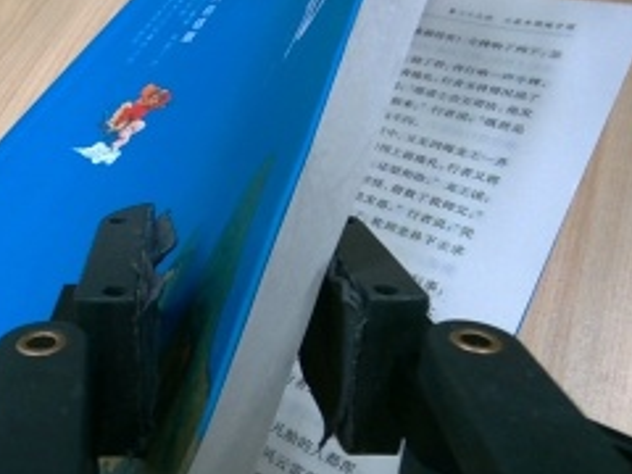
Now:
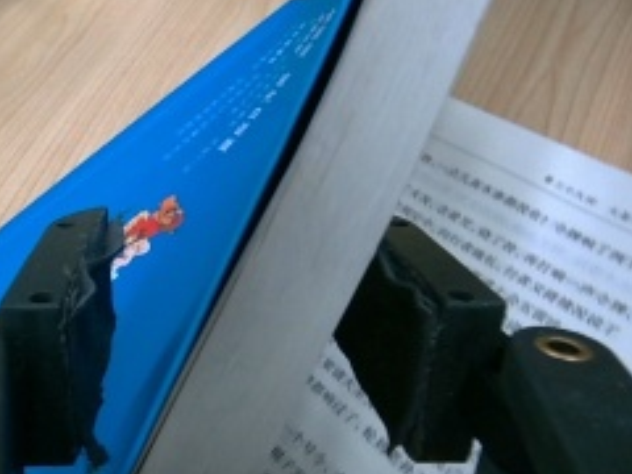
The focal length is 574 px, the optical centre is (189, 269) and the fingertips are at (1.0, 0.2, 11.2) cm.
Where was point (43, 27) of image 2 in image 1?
out of view
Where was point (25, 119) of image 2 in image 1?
[3, 72]
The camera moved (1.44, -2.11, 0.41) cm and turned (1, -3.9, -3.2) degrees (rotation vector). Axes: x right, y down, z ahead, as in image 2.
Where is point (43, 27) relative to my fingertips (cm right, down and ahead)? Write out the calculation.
In image 1: out of view, so can't triangulate
Depth ~ 30.8 cm
Right of the camera = (x - centre x) * depth / focal length = (43 - 189) * 30.8 / 574 = -7.8 cm
Down from the camera = (y - centre y) * depth / focal length = (27 - 269) * 30.8 / 574 = -13.0 cm
Offset = (right, down, depth) - fingertips = (-7.8, -13.0, 30.8) - (1.0, 0.2, 11.2) = (-8.8, -13.2, 19.6) cm
Between the fingers? no
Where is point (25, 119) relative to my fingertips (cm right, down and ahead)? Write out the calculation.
In image 1: (3, 72)
Lens distortion: small
Corrected for the turn = (3, 72) rotated by (-1, 3.9, 3.2) degrees = (57, 78)
Shift in y = 78 - 119 = -41 px
Pixels from centre = 78 - 269 = -191 px
Depth = (focal length * move down - pixels from centre * move ahead) / shift = (574 * (-2.11) - (-191) * 0.41) / (-41) = (-1211.14 - (-78.31)) / (-41) = -1132.83 / (-41) = 27.6 cm
Right of the camera = (x - centre x) * depth / focal length = (25 - 189) * 27.6 / 574 = -7.9 cm
Down from the camera = (y - centre y) * depth / focal length = (119 - 269) * 27.6 / 574 = -7.2 cm
Offset = (right, down, depth) - fingertips = (-7.9, -7.2, 27.6) - (1.0, 0.2, 11.2) = (-8.9, -7.4, 16.4) cm
Between the fingers? no
